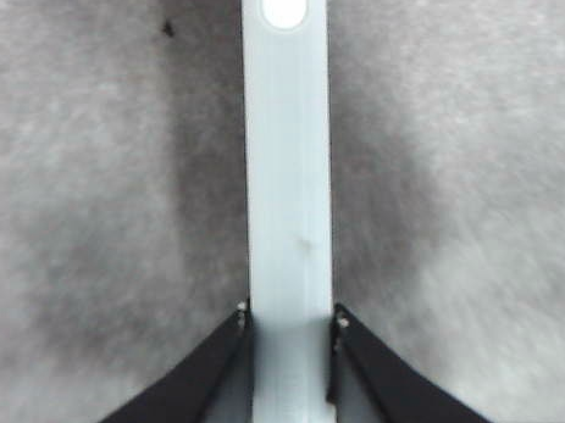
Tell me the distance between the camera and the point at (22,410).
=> 14.0 cm
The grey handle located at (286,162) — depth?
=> 11.5 cm
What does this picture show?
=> A long, pale, flat strip with a rounded hole near the top of the view lies over a mottled grey surface, with dark gripper fingertips on either side of it at the bottom.
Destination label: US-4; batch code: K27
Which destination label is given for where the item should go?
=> The destination label given is US-4.
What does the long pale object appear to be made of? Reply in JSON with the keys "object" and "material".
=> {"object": "long pale strip", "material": "smooth plastic or metal, hard to tell which"}
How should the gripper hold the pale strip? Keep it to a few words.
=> Pinch it gently by its long sides.
